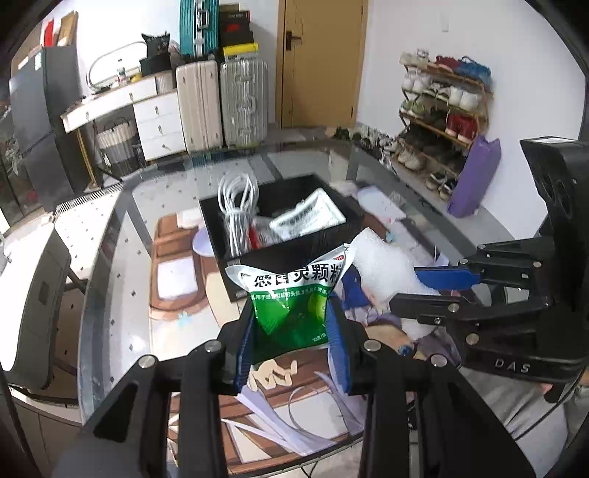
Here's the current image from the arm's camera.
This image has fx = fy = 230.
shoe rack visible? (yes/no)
Yes
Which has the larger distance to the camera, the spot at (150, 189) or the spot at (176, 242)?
The spot at (150, 189)
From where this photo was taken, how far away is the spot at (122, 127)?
About 115.7 centimeters
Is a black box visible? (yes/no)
Yes
